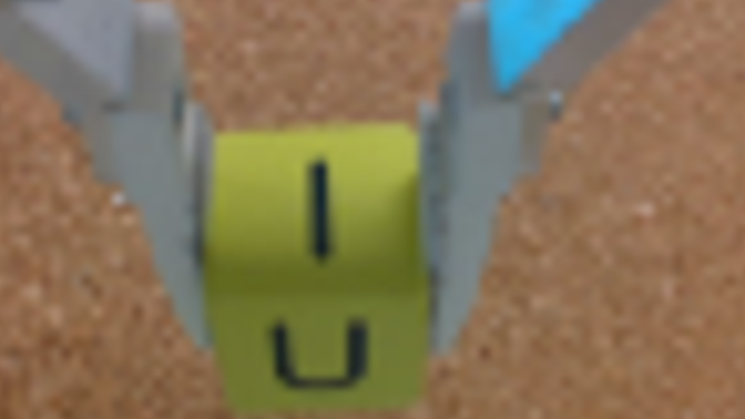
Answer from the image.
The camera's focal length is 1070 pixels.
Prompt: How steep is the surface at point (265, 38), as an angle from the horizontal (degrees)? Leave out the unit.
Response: 0

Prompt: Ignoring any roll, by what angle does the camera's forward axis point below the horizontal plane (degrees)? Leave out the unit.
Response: 45

